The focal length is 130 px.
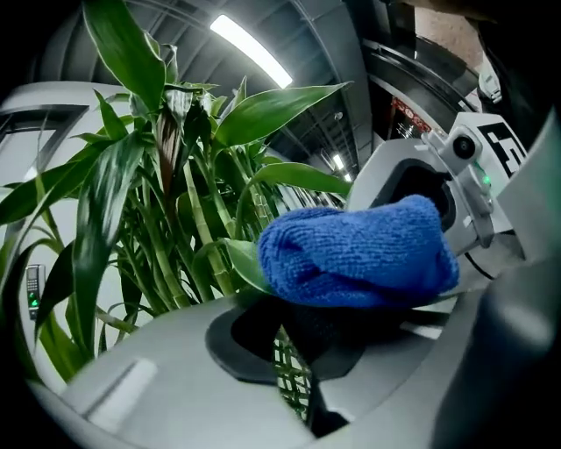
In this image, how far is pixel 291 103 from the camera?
0.12 meters

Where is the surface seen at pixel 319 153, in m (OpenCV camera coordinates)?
(1.049, -1.796, 3.170)

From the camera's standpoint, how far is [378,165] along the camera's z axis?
72 mm

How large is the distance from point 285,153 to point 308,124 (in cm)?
79.5

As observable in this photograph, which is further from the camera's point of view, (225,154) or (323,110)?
(323,110)

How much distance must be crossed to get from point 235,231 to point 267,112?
0.17m

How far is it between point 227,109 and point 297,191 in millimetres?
1593

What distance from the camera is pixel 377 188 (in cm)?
6.6

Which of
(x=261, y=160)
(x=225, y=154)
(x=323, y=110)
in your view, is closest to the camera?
(x=225, y=154)

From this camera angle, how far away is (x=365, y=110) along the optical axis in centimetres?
212.0

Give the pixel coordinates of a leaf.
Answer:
(234, 263)

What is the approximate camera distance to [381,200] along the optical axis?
63 millimetres

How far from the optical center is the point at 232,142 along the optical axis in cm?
21.1

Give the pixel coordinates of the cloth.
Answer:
[355,253]

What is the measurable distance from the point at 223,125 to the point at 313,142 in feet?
10.72

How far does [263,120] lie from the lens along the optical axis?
152 millimetres

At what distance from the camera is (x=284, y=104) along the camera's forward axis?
0.13m

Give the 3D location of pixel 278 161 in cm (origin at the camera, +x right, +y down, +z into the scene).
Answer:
(-0.4, -17.0, 35.2)
